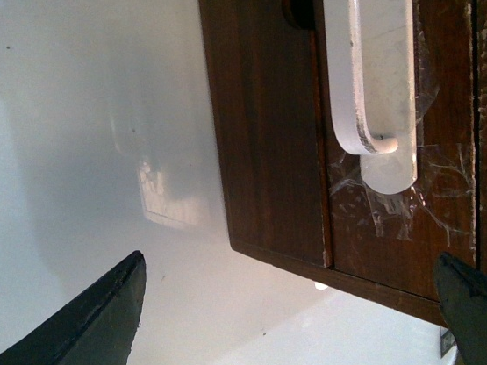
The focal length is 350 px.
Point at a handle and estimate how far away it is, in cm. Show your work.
Pixel: (367, 3)
Edges: (329, 82), (413, 80)
Size in the image = sqrt((413 - 329)^2 + (82 - 80)^2) = 84 px
Real size ≈ 3.8 cm
Depth = focal length * real size / size in the image = 350 * 3.8 / 84 = 15.8 cm
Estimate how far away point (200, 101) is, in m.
0.282
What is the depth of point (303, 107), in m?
0.203
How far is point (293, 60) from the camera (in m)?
0.202
